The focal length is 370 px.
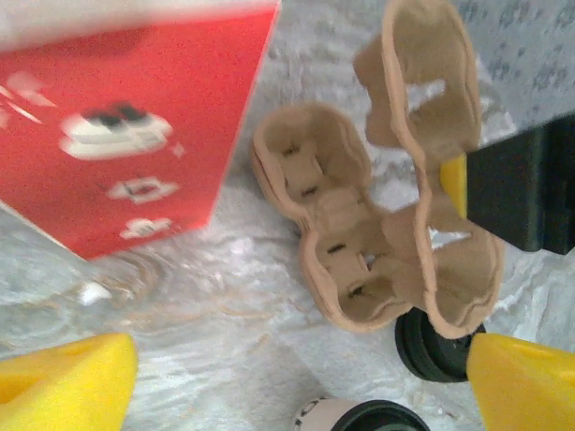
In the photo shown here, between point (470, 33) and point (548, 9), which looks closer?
point (548, 9)

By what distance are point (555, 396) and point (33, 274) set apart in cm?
35.0

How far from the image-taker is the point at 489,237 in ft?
0.844

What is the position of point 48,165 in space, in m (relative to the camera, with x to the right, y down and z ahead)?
(-0.096, -0.020, 0.149)

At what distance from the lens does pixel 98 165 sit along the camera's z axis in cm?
16.5

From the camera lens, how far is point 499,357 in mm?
78

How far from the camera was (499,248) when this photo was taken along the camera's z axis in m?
0.259

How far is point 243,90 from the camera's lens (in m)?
0.151

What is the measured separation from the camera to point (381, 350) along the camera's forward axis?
0.374 metres

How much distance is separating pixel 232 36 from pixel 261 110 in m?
0.297

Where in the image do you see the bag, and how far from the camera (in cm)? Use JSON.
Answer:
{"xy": [133, 112], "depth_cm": 13.8}

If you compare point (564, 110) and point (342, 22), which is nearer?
point (342, 22)

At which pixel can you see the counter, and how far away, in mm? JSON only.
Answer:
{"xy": [180, 300], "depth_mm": 330}

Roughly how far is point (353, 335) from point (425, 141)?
0.712 ft

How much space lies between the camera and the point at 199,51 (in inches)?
4.67

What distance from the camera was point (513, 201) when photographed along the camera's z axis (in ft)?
0.546

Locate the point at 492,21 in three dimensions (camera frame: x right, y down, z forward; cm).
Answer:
(33.7, -32.0, 59.0)

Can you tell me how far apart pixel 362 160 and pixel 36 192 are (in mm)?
262

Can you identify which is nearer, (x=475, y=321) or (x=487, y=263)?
(x=475, y=321)
